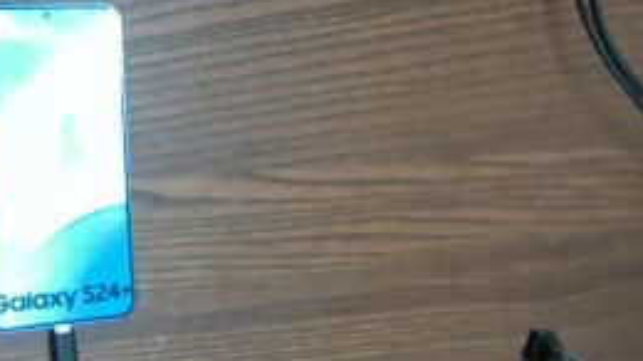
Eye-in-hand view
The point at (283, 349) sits 18.0 in from the camera.
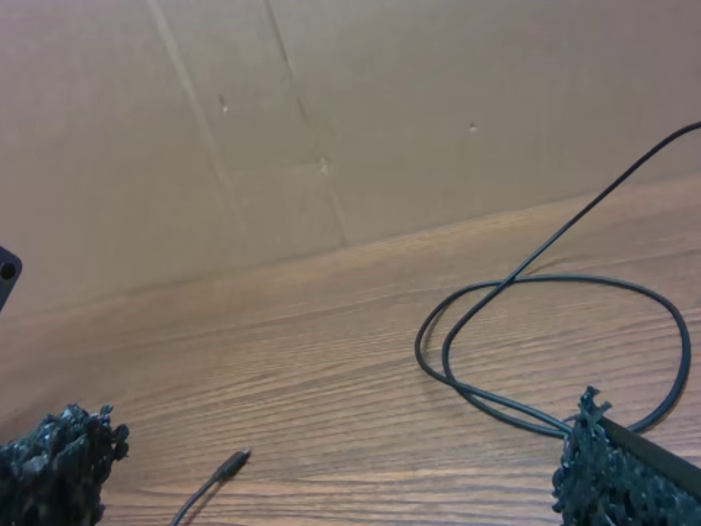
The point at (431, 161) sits 23.3 in from the camera.
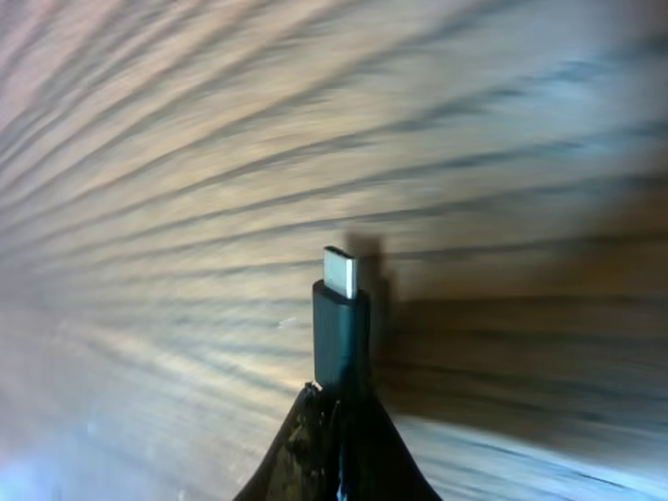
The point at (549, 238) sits 2.6 in from the camera.
